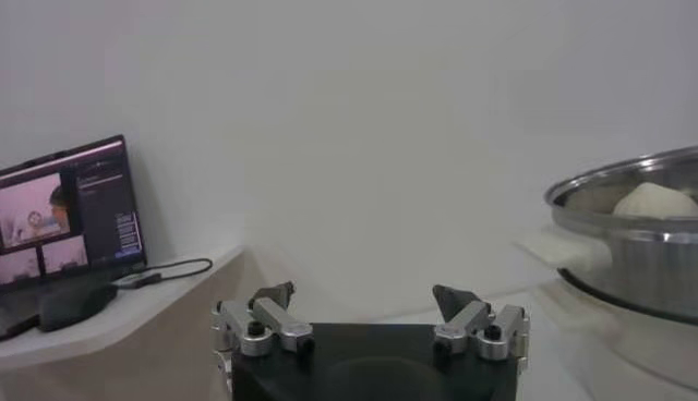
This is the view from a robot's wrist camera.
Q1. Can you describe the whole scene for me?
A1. A two-fingered gripper with metal linkages and dark tips reaches in from the bottom, facing a plain pale wall. On the left, a lit screen showing several video images stands on a white shelf with a dark object and a cable. On the right is a shiny pot with a pale handle and something whitish inside it.

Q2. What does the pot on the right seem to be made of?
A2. It seems to be made of shiny metal, probably stainless steel.

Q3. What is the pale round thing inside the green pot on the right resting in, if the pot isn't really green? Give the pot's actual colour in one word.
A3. Silver

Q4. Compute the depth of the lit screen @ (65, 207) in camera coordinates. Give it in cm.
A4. 70

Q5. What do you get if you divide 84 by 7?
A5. Dividing 84 by 7 gives 12.

